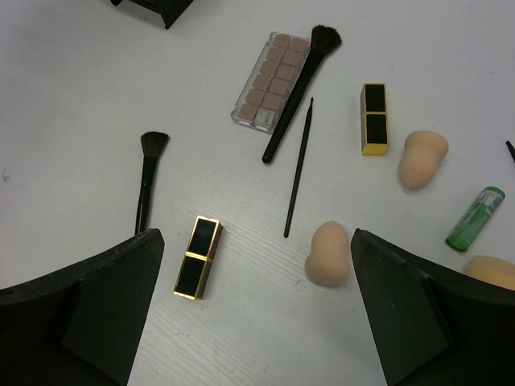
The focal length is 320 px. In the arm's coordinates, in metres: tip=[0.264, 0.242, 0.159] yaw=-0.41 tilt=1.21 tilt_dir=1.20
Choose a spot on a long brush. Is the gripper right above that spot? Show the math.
Long brush: pixel (294, 92)
Spot straight below the gripper: (276, 272)
Offset right in the image ≈ 0.026 m
Offset up in the image ≈ 0.193 m
Image right, in the arm's axes = (cos(yaw), sin(yaw)) = (cos(-0.41), sin(-0.41)) = (0.917, -0.399)
Image up, in the arm's axes = (-sin(yaw), cos(yaw)) = (0.399, 0.917)
Move = offset right * image right + offset up * image up = 0.026 * (0.917, -0.399) + 0.193 * (0.399, 0.917) = (0.101, 0.167) m
Target = tip + move = (0.264, 0.242) + (0.101, 0.167) = (0.365, 0.409) m
Length of the move = sqrt(0.101^2 + 0.167^2) = 0.195 m
Lined up (within 0.02 m)? 0.195 >= 0.02, so no
